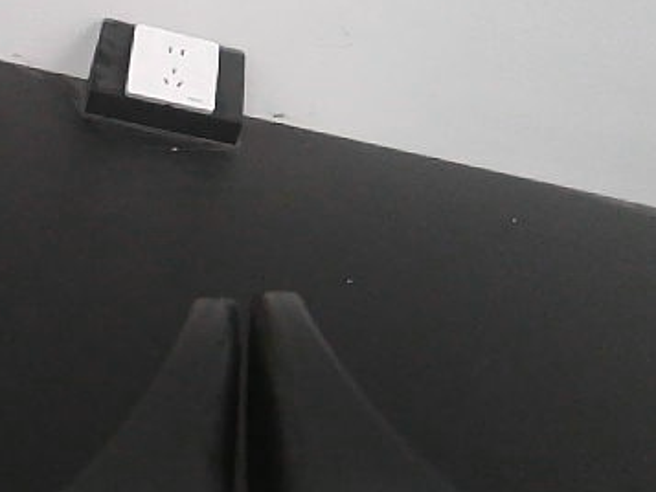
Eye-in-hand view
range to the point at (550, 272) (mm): 836
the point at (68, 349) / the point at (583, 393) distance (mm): 361
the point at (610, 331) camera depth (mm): 775
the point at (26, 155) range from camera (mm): 695
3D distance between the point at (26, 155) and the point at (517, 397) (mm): 404
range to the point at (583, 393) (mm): 671
